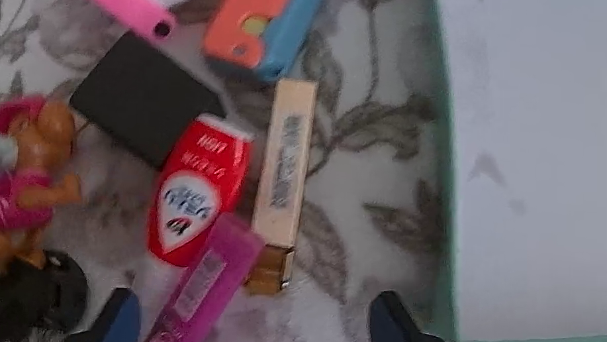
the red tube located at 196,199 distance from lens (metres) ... 0.135
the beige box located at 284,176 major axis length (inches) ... 3.1
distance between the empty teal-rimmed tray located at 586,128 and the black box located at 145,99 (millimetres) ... 201
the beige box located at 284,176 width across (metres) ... 0.016
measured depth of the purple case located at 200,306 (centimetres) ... 13.2
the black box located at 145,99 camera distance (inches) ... 5.9
